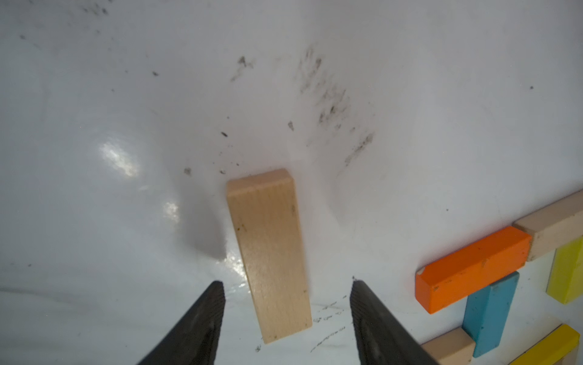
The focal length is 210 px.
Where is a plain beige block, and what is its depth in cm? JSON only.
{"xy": [262, 202], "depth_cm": 8.9}
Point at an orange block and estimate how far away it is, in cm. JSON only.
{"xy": [454, 276], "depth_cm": 13.9}
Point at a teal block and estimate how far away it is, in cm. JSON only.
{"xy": [490, 300], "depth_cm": 16.2}
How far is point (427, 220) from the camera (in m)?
0.135
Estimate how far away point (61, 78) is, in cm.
6.8
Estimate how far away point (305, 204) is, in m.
0.108
